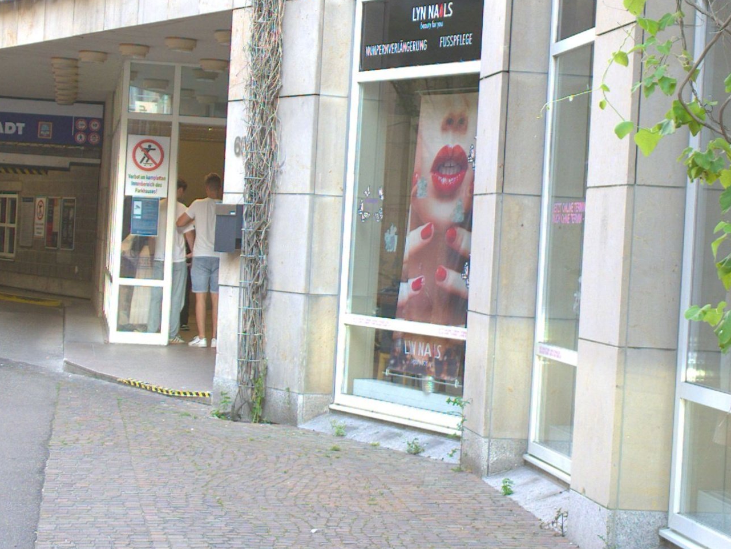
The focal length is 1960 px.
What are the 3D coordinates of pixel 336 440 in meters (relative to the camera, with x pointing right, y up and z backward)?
(-0.21, -1.18, -14.07)

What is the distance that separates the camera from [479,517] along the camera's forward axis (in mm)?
10557

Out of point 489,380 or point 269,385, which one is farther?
point 269,385

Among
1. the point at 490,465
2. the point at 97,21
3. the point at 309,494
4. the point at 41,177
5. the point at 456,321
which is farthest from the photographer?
the point at 41,177

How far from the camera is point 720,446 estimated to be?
9.08 metres

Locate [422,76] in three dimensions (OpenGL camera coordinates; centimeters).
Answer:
(41, 141, -1401)

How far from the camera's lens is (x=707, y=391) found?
898 cm

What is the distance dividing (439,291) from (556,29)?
8.38 feet

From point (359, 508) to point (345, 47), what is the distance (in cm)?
493

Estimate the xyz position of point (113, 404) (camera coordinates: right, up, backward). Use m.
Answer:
(-2.07, -1.06, -16.08)

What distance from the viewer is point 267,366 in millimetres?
15180

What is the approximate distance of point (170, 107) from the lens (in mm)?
21364

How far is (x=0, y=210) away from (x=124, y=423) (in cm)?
2236

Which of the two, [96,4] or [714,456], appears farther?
[96,4]

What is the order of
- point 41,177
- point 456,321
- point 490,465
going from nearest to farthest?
point 490,465 < point 456,321 < point 41,177

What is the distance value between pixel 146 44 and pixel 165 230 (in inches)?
111

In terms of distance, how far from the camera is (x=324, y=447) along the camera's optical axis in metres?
13.7

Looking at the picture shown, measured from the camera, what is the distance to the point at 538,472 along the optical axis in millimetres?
11943

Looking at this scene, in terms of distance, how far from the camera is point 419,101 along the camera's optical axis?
16506mm

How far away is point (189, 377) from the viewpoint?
1777 cm

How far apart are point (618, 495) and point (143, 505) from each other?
8.65 feet

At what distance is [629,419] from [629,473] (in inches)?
9.7

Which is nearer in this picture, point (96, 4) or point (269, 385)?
point (269, 385)
